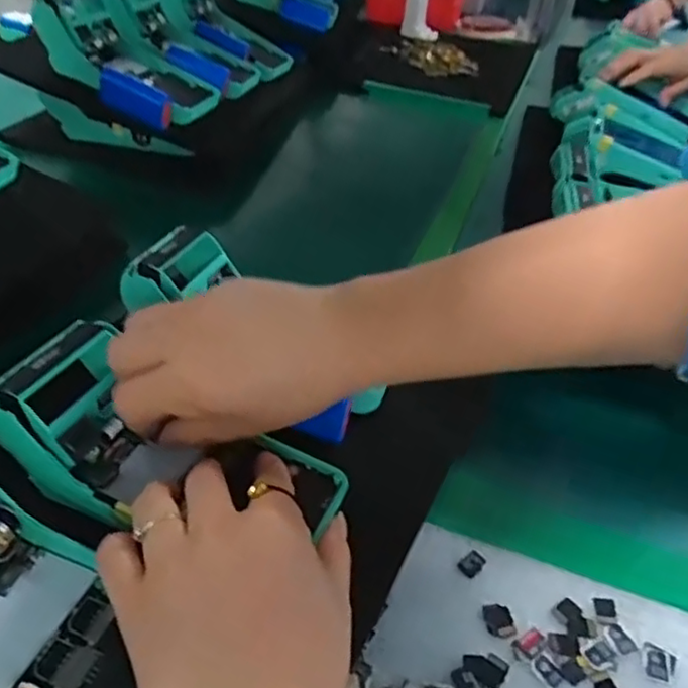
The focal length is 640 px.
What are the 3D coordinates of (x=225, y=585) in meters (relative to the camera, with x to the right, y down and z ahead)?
(-0.045, 0.091, 0.243)

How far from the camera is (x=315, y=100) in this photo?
93.5cm

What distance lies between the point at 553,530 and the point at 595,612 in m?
0.053

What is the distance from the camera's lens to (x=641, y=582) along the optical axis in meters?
0.351

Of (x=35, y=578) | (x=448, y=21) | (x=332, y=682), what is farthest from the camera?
(x=448, y=21)

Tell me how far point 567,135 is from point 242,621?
2.262ft

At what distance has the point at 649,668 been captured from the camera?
30.7 centimetres

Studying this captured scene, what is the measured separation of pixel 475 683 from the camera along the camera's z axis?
0.296 m

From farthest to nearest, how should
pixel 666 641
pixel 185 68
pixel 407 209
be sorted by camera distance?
pixel 407 209
pixel 185 68
pixel 666 641

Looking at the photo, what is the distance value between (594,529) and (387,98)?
26.97 inches

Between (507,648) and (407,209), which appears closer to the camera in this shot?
(507,648)

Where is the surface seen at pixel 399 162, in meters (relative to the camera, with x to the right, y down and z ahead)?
(0.084, -0.271, 0.963)

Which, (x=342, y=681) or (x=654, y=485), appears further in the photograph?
(x=654, y=485)

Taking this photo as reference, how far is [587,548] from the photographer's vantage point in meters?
0.365

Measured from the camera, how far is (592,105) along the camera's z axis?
788mm

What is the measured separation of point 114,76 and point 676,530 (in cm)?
58.1

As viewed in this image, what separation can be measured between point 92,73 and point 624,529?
59.1 cm

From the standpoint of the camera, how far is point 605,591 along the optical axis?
1.108 feet

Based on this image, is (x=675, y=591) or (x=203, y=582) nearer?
(x=203, y=582)

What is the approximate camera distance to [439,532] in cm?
35.9

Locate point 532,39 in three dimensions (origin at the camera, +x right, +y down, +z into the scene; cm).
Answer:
(34.5, -55.7, 118.0)

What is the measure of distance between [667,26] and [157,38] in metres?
0.941

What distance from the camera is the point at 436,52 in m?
1.025
